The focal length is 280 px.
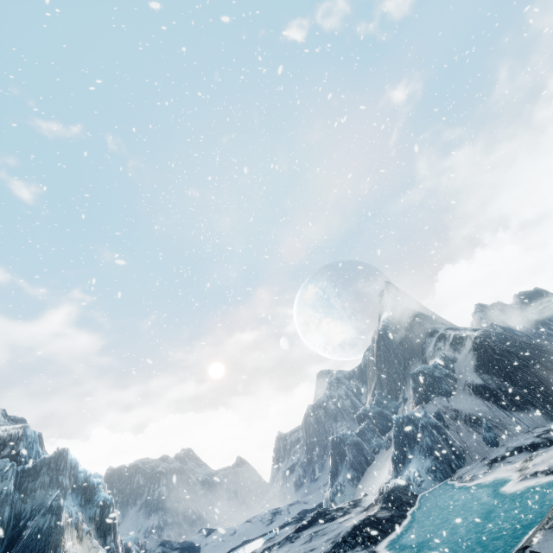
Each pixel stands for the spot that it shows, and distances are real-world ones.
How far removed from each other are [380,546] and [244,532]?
47.7 metres

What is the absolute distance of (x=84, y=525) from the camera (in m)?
24.3

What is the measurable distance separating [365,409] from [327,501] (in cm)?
1653

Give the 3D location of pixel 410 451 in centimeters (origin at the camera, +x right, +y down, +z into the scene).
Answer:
(1355, 1765, 2789)

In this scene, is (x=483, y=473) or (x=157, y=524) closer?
(x=483, y=473)

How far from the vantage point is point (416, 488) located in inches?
923

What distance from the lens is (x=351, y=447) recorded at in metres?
39.0

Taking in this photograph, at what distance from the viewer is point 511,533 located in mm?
10625

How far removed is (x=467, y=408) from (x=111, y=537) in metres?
37.2

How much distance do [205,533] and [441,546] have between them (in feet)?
194

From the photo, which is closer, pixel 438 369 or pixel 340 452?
pixel 438 369

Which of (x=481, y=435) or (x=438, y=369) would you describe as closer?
(x=481, y=435)

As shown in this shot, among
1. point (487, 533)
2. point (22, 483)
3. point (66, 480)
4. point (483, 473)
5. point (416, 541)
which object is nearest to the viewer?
point (487, 533)

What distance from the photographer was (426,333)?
1939 inches

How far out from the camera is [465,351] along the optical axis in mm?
38406

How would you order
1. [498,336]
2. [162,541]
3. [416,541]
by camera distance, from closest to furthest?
[416,541] → [498,336] → [162,541]

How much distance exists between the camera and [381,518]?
1773 centimetres

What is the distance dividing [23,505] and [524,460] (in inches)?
1484

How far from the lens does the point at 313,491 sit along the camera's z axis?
70625mm

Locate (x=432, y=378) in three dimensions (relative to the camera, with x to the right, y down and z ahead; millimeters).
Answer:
(20306, 13219, 36000)

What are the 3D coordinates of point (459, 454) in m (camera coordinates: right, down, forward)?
(16.95, 16.47, 25.64)

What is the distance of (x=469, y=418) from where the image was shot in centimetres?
2872

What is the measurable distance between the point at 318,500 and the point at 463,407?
38398mm
